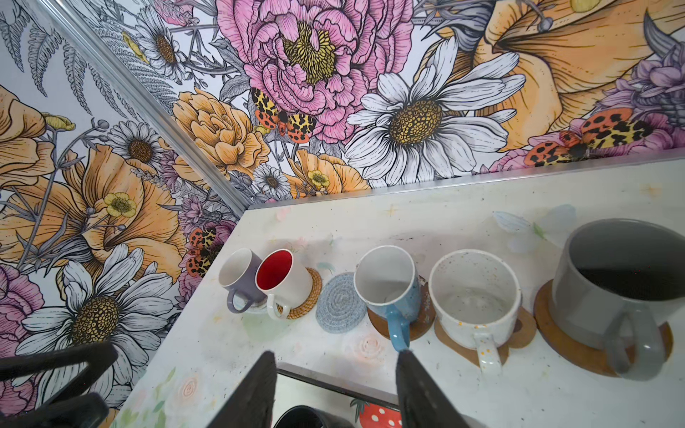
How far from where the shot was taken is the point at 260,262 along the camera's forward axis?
1.692 ft

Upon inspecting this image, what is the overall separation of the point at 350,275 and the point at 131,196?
590 millimetres

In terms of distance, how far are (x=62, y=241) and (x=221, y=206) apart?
381 millimetres

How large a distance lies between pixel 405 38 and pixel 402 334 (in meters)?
0.406

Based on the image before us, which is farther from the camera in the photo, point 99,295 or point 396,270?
point 99,295

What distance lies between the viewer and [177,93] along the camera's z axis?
23.74 inches

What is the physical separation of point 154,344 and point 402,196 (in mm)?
737

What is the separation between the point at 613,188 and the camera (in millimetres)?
365

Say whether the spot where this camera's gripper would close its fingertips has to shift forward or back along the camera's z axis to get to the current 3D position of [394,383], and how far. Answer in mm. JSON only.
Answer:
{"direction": "forward", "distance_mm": 240}

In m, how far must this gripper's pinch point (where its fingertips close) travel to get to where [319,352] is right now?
0.349

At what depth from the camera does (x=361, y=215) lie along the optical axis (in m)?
0.567

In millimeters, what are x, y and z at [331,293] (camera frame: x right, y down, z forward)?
(-8, 122, 465)

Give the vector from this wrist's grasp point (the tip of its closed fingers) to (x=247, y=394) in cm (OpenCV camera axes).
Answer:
(-2.4, -0.5, -2.5)

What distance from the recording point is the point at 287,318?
18.73 inches

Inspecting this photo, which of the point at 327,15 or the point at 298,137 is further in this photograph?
the point at 298,137

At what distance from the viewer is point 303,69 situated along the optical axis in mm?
462

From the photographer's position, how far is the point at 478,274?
12.35 inches

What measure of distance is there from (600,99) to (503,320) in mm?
373

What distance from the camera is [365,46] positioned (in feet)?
1.314

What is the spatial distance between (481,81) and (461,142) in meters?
0.108

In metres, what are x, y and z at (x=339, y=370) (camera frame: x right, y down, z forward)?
(0.007, 0.211, 0.376)

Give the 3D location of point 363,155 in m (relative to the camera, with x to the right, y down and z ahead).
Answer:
(0.067, -0.156, 0.568)

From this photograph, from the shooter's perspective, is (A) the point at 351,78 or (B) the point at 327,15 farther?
(A) the point at 351,78

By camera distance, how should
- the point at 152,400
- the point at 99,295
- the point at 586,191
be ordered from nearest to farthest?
1. the point at 586,191
2. the point at 152,400
3. the point at 99,295

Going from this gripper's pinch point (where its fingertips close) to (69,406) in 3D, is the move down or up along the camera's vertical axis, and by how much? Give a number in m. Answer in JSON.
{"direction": "down", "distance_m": 0.031}

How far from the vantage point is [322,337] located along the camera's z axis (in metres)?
0.423

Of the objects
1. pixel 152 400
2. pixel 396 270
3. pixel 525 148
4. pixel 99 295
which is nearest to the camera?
pixel 396 270
